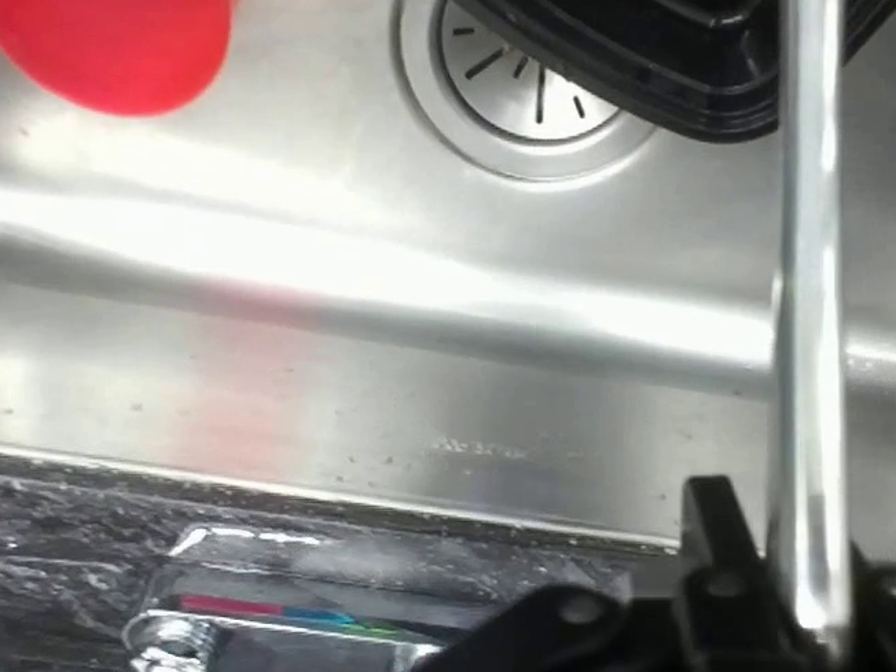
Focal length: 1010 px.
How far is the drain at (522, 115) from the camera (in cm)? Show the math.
Physical size: about 9.7 cm
Edges: (400, 29), (599, 170)
Size in pixels = sqrt((599 - 400)^2 + (170 - 29)^2) = 244 px
Distance from the camera = focal length * physical size / size in pixels = 1010 * 9.7 / 244 = 40.2 cm
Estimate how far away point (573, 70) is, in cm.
34.6
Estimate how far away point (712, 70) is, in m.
0.36
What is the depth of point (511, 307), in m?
0.46
